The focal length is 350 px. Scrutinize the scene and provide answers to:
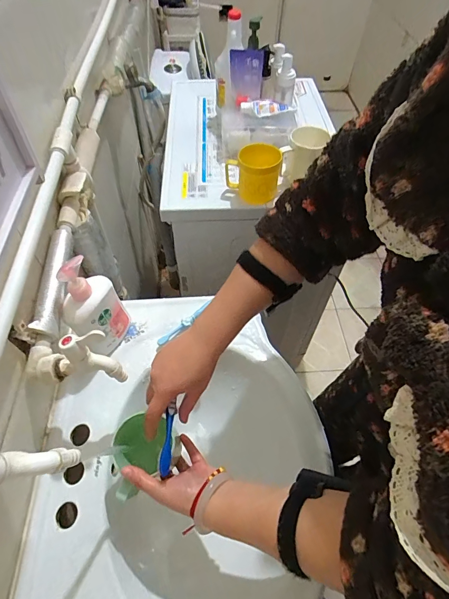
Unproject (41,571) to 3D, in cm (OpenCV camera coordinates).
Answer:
(-23.6, 35.1, 45.0)

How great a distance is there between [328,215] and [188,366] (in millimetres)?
249

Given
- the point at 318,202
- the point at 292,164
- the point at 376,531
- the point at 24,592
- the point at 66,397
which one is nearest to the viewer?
the point at 376,531

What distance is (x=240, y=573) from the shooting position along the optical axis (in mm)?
494

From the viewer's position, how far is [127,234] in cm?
153.5

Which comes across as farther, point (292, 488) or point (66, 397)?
point (66, 397)

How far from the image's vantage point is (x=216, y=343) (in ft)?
1.48

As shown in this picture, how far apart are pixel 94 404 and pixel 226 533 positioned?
0.978ft

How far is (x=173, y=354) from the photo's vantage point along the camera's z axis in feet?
1.52

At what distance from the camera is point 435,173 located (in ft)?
0.72

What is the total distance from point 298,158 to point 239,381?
463 millimetres

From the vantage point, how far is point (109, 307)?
57.3cm

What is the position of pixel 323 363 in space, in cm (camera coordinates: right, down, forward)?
(43.0, 27.6, 151.8)

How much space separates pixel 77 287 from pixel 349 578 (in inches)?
18.41

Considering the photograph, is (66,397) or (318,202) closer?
(318,202)

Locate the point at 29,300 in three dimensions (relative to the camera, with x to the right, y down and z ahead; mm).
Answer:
(-294, 2, 526)

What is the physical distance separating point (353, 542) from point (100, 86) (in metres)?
1.02

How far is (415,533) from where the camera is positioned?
0.20 meters

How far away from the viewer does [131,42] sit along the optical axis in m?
1.13

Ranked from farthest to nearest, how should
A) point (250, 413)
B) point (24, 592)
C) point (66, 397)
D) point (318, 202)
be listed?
point (250, 413)
point (66, 397)
point (24, 592)
point (318, 202)

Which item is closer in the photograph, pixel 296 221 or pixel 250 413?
pixel 296 221

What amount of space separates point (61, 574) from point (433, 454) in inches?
19.54

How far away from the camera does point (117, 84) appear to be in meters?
0.89
